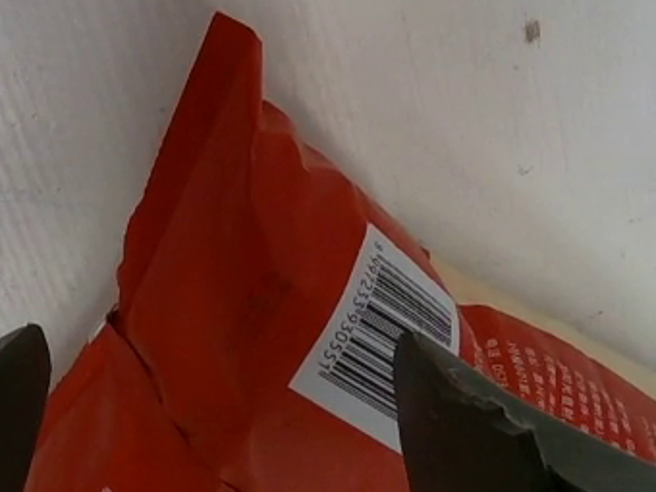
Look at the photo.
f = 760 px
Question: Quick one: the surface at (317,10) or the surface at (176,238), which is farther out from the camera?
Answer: the surface at (317,10)

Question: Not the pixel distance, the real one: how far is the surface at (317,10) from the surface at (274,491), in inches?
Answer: 5.2 inches

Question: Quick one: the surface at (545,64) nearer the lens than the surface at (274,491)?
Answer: nope

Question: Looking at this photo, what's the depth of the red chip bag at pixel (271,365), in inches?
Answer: 6.6 inches

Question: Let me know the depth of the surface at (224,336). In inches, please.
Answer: 6.6 inches

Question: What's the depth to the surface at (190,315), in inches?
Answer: 6.7 inches

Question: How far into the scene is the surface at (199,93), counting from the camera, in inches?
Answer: 7.1 inches

